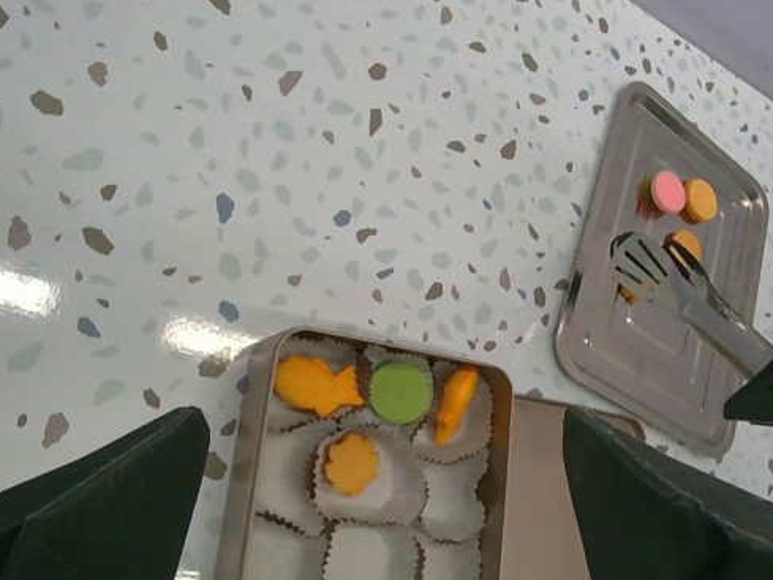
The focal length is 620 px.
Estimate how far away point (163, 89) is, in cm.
42.1
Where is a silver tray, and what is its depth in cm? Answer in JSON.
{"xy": [633, 354], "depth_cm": 60.5}
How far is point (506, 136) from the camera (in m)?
0.57
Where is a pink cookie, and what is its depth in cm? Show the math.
Pixel: (667, 193)
Endpoints: (667, 171), (667, 212)
Span in the image = 212 − 171 = 41 px
True span ≈ 4.5 cm
Depth = focal length × true span / span in the image = 620 × 4.5 / 41 = 68.0 cm
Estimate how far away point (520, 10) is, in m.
0.60
